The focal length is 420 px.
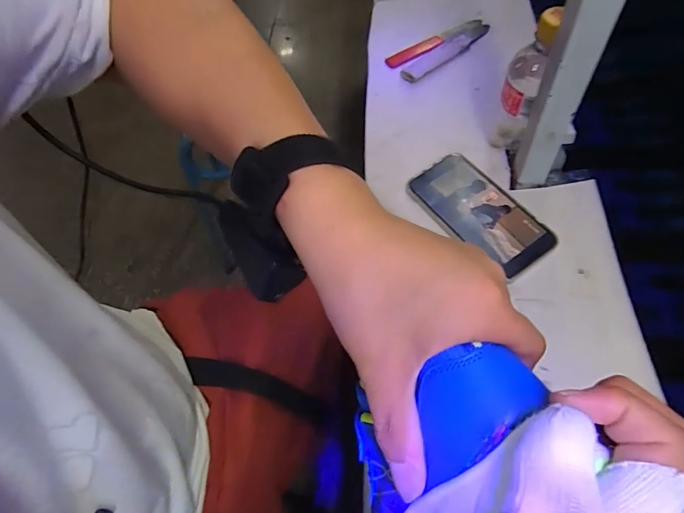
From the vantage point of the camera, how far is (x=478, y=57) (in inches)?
23.44

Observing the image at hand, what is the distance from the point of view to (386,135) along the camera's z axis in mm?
544

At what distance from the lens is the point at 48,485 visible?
26.6 cm

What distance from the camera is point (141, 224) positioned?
143.8 cm

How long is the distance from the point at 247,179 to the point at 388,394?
13.9cm

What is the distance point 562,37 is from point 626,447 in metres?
0.319

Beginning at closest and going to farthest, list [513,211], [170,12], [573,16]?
[170,12] → [573,16] → [513,211]

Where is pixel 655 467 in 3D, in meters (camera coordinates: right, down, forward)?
(0.110, 0.074, 0.145)

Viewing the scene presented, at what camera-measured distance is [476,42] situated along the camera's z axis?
608 millimetres

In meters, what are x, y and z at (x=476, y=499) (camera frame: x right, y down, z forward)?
(0.053, 0.096, 0.167)

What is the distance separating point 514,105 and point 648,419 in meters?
0.355

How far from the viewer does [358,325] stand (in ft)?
0.673

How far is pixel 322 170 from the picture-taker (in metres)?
0.228

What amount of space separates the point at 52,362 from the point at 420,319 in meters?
0.219

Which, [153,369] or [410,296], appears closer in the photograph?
[410,296]

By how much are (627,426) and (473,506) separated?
0.067 m

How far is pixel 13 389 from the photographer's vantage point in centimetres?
24.1

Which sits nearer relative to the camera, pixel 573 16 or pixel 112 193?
pixel 573 16

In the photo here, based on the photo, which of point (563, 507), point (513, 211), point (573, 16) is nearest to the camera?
point (563, 507)

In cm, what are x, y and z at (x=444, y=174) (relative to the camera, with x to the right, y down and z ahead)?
(11.9, -9.6, 48.9)

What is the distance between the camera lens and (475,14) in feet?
2.124

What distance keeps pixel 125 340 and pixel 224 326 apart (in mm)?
260

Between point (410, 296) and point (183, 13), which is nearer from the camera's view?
point (410, 296)
